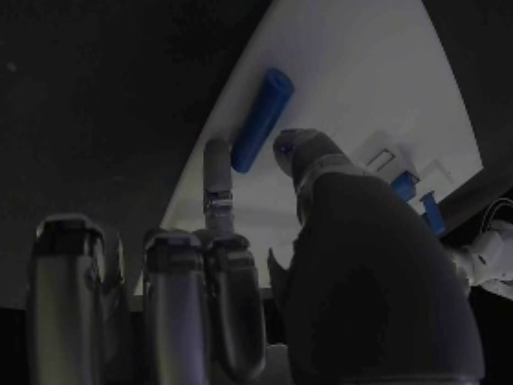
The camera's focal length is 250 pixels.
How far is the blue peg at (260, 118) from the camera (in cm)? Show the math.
Physical span ≈ 5.2 cm
Edges: (235, 171), (283, 74)
Span in the image = sqrt((283 - 235)^2 + (171 - 74)^2) = 108 px
Depth = focal length * physical span / span in the image = 250 * 5.2 / 108 = 12.0 cm
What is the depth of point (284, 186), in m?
0.194
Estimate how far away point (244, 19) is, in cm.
9.3
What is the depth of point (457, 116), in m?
0.176
